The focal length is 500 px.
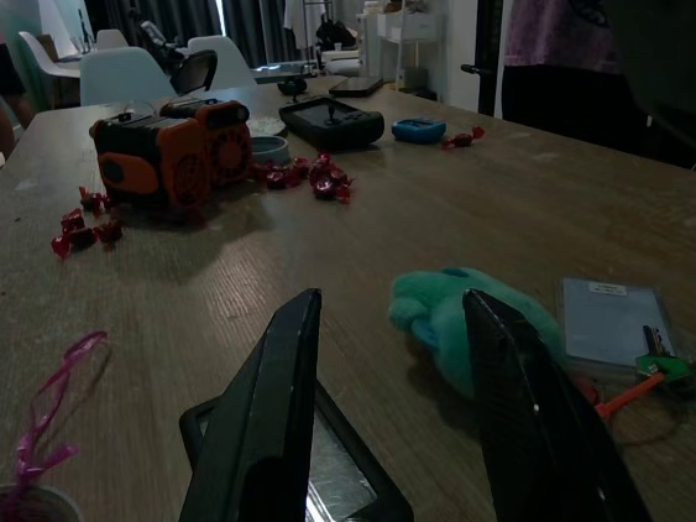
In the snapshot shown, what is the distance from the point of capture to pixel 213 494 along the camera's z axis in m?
0.066

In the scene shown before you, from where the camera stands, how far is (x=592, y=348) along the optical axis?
0.271 metres

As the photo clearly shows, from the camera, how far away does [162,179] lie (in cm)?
45.5

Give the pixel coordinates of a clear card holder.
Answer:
(612, 324)

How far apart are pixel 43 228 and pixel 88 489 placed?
33.7 centimetres

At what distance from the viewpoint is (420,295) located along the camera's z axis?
26.3cm

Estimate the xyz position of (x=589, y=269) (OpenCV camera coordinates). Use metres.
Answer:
(0.173, 0.006, 0.349)

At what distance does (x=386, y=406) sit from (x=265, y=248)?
0.202 meters

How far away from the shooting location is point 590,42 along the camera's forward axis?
0.904 m

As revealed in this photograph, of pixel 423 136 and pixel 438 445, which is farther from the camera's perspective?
pixel 423 136

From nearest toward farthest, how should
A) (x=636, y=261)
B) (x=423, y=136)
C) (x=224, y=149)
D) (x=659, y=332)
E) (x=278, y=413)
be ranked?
(x=278, y=413) → (x=659, y=332) → (x=636, y=261) → (x=224, y=149) → (x=423, y=136)

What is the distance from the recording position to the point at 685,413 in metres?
0.229

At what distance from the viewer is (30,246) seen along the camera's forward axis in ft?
1.439

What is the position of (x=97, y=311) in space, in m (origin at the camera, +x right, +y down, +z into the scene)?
(-0.174, 0.035, 0.343)

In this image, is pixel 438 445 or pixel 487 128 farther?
pixel 487 128

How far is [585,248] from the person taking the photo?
37.6 centimetres

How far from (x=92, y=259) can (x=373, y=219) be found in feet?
0.795

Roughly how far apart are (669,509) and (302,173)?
448 millimetres
